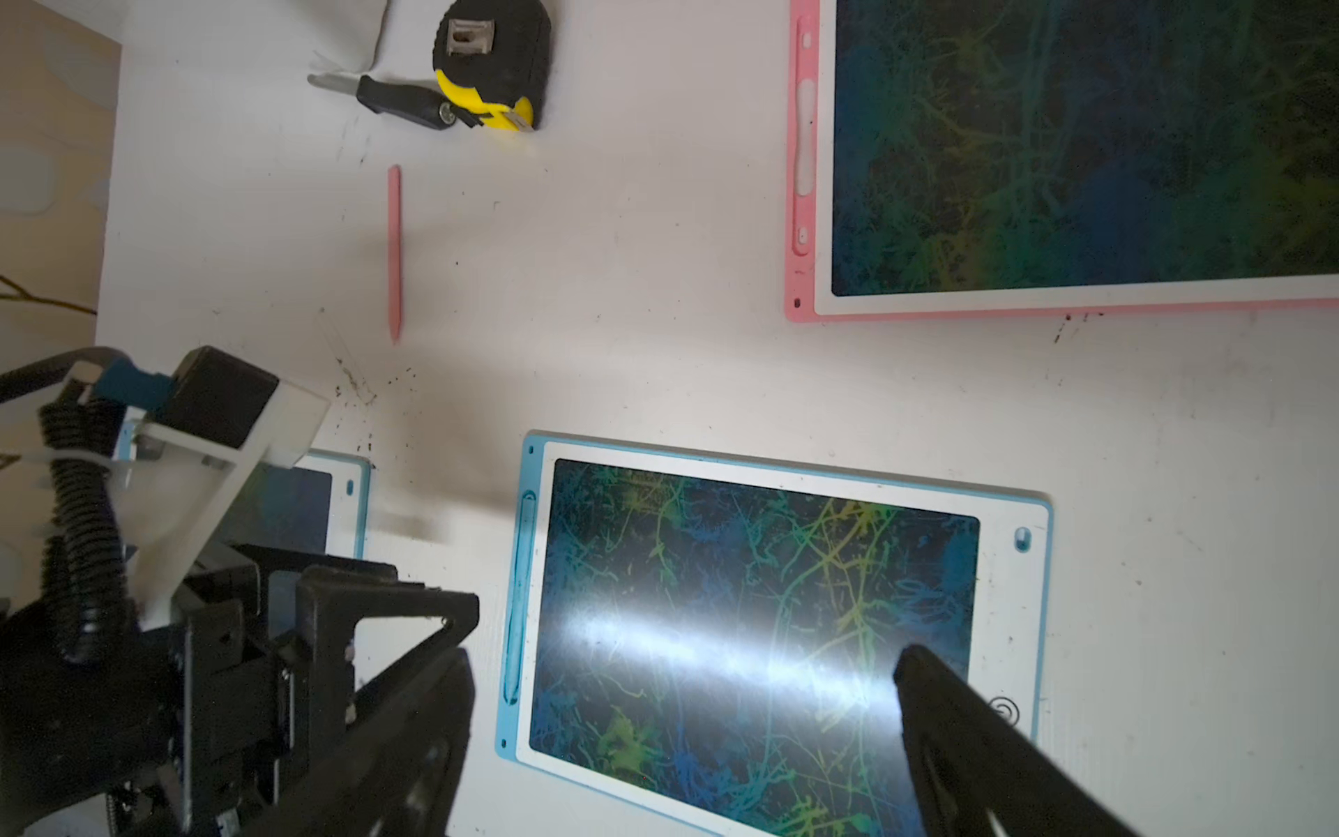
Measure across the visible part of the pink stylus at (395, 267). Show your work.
Physical size ≈ 12.0 cm
Edges: (395, 164), (395, 342)
Apparent size = 342 - 164 = 178 px
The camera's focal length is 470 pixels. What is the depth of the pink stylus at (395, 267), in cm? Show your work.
Distance from the camera = focal length * physical size / apparent size = 470 * 12.0 / 178 = 31.7 cm
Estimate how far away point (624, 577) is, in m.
0.272
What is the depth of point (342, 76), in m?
0.352
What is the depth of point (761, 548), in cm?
25.3
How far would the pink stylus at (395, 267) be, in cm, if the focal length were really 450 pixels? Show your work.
Distance from the camera = focal length * physical size / apparent size = 450 * 12.0 / 178 = 30.3 cm
